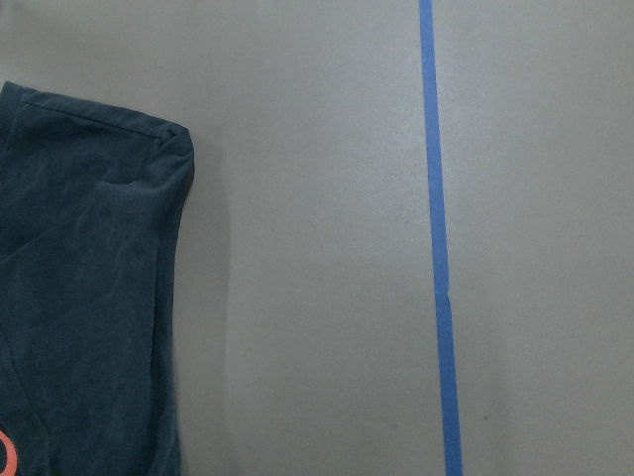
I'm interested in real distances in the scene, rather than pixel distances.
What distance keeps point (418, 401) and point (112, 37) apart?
1.228ft

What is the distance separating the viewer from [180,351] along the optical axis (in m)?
0.308

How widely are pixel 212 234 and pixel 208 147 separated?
0.231 feet

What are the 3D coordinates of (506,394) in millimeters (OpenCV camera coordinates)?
(115, 96, 280)

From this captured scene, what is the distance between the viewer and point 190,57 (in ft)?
1.231

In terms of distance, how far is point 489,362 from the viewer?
0.287m

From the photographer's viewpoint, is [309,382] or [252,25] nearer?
[309,382]

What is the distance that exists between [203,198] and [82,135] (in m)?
0.113

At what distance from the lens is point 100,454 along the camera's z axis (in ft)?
0.913

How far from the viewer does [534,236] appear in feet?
1.010

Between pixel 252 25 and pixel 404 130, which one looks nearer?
pixel 404 130

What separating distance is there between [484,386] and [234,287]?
0.174m

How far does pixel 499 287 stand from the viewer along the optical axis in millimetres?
300

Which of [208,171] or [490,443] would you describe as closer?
[490,443]

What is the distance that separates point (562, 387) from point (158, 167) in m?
0.305

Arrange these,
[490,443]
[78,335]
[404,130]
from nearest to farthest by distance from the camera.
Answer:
[490,443], [78,335], [404,130]

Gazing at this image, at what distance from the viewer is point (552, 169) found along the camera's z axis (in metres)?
0.321

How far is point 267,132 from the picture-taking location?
34.9 cm

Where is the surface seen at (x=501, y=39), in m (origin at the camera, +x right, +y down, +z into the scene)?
(0.143, -0.153, 0.356)

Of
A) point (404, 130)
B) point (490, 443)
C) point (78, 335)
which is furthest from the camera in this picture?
point (404, 130)

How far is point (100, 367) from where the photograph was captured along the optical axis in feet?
0.979

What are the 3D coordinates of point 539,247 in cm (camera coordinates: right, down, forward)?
(14.7, 0.7, 30.5)

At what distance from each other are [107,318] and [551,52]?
377mm
